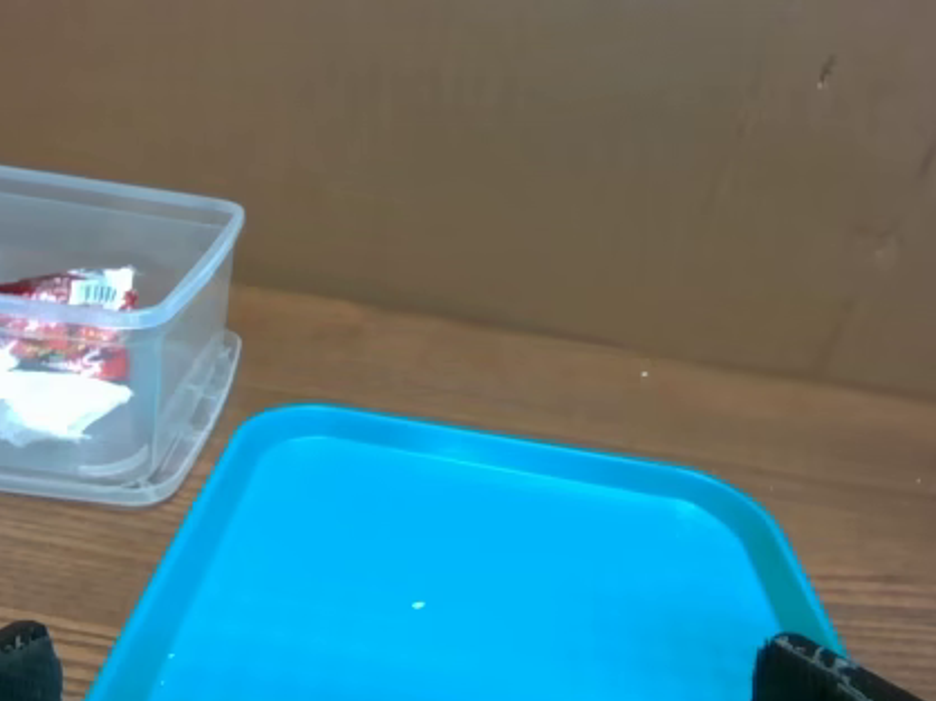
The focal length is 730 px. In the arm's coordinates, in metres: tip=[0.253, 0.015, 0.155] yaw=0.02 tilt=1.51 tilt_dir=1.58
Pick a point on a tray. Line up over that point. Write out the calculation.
Tray: at (453, 605)
Spot straight below the gripper: below the image
Gap right in the image ≈ 0.048 m
Gap up in the image ≈ 0.175 m
Image right, in the arm's axes = (cos(yaw), sin(yaw)) = (cos(0.02), sin(0.02)) = (1.000, 0.020)
Image up, in the arm's axes = (-sin(yaw), cos(yaw)) = (-0.020, 1.000)
Move = gap right · image right + gap up · image up = 0.048 · (1.000, 0.020) + 0.175 · (-0.020, 1.000) = (0.044, 0.176) m
New position = tip + move = (0.253, 0.015) + (0.044, 0.176) = (0.297, 0.191) m
Distance to move = √(0.044² + 0.176²) = 0.181 m
Lined up already (within 0.02 m)? 0.181 ≥ 0.02, so no
